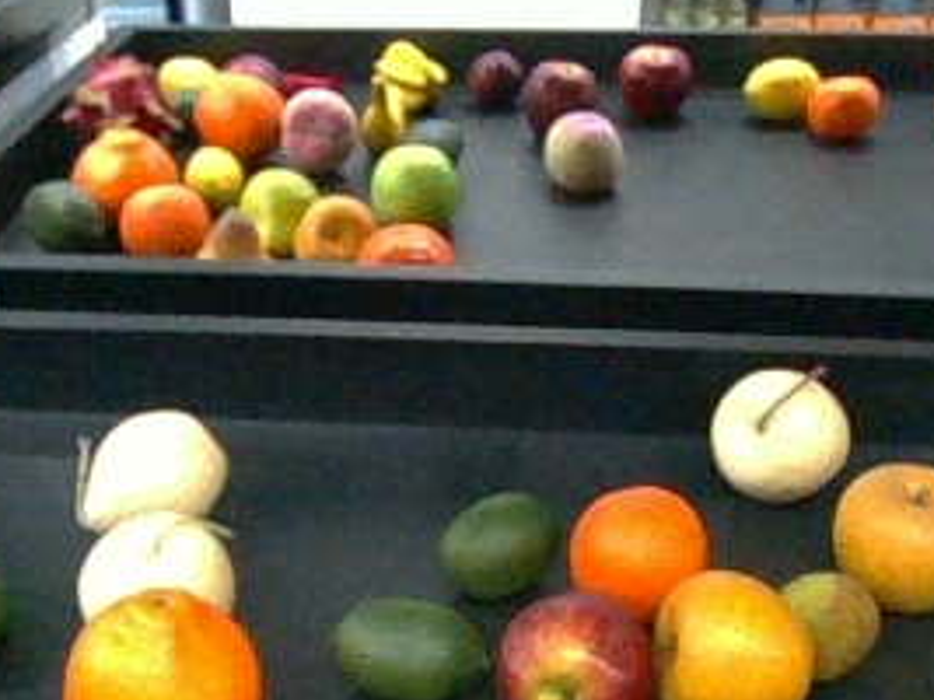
Measured across, the pale fruit at pixel (778, 421) comes to 0.087 m.
The big orange at pixel (638, 540) appears at a camera distance of 0.777 m.
The camera's distance to the pale fruit at pixel (778, 421) comes out to 0.891 m.
